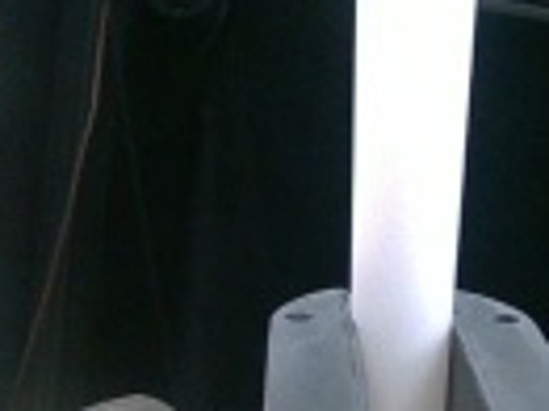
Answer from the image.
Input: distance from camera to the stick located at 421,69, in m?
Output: 0.093m
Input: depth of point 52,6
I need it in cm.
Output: 154.6cm
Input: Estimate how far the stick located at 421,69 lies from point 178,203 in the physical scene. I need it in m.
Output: 1.630m
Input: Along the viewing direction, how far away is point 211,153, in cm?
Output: 167.1cm
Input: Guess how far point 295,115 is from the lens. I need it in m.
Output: 1.543m
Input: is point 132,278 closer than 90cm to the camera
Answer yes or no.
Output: no
